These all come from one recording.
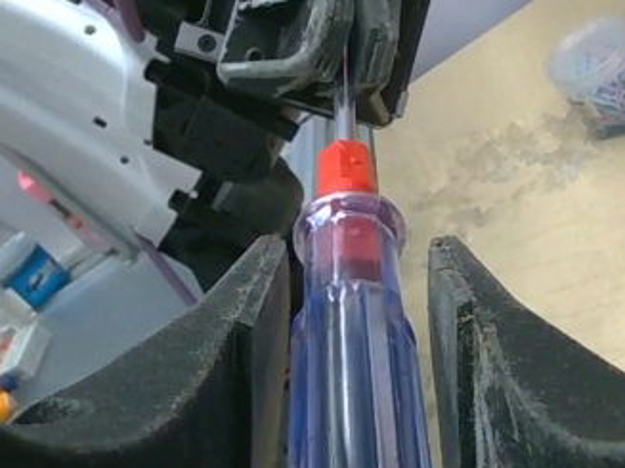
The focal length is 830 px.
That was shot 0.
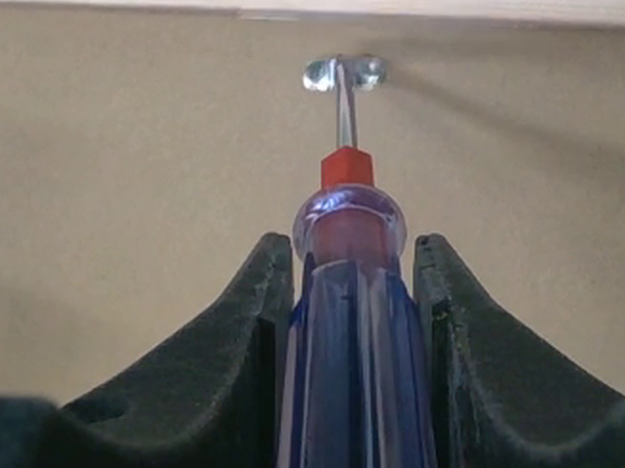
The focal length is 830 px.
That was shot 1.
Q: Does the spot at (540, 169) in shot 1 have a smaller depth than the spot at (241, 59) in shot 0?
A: Yep.
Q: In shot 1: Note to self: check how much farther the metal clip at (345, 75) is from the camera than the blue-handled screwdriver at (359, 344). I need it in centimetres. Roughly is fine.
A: 11 centimetres.
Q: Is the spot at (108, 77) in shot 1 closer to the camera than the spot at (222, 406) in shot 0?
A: Nope.
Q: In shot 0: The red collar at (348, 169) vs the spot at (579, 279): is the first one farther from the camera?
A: Nope.
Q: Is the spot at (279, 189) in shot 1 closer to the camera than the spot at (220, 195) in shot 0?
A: Yep.
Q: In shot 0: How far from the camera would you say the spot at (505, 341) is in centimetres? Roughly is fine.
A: 9 centimetres.
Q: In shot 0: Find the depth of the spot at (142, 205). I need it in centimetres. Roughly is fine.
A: 50 centimetres.
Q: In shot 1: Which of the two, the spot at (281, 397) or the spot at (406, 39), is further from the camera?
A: The spot at (406, 39).
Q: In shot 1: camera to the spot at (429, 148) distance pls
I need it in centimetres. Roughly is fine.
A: 22 centimetres.
